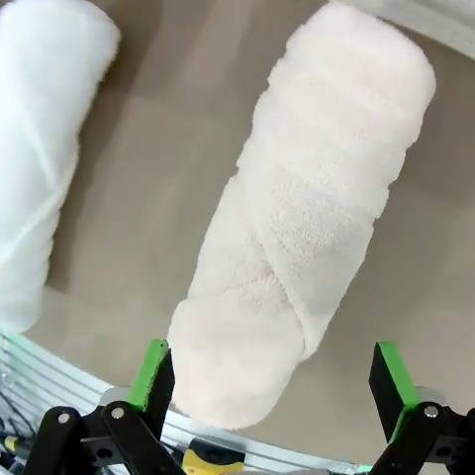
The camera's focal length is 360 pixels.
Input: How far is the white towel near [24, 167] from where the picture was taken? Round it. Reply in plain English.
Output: Somewhere near 16 centimetres.
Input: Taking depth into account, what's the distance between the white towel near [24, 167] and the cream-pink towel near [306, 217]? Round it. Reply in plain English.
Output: It's about 16 centimetres.
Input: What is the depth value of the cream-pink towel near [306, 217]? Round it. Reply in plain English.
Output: It's about 14 centimetres away.
